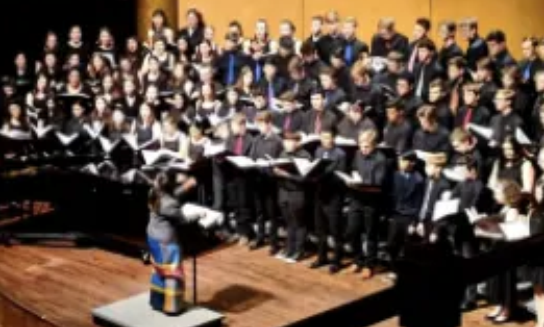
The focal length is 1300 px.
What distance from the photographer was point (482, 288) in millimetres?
10604

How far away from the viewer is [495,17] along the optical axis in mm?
14961

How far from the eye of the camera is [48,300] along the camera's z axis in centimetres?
1107

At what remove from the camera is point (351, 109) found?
11479 millimetres

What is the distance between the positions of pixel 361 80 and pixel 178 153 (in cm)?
186

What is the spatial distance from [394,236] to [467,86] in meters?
1.46

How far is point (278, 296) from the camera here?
36.5 feet

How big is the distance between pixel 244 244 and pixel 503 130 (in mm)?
2866

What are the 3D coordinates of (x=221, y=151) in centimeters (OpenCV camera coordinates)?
(-46, -11, 1195)

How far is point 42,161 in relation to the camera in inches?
501

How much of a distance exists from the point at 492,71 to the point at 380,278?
85.6 inches

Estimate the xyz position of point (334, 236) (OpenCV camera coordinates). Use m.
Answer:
(0.55, 0.64, 11.59)

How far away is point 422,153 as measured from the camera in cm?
1103

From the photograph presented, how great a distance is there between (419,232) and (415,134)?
863mm

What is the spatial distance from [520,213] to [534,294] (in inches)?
32.1

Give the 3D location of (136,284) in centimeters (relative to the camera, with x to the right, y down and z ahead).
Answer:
(-119, 106, 1148)

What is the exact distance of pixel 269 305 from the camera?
11.0 m

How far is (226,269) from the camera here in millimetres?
11785
